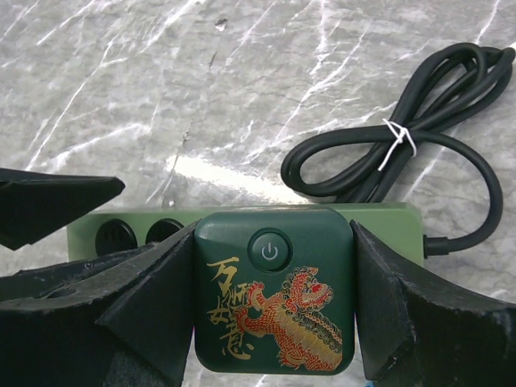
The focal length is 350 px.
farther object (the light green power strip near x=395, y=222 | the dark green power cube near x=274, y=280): the light green power strip
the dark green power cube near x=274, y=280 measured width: 5.4 centimetres
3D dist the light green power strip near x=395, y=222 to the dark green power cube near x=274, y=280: 9.6 centimetres
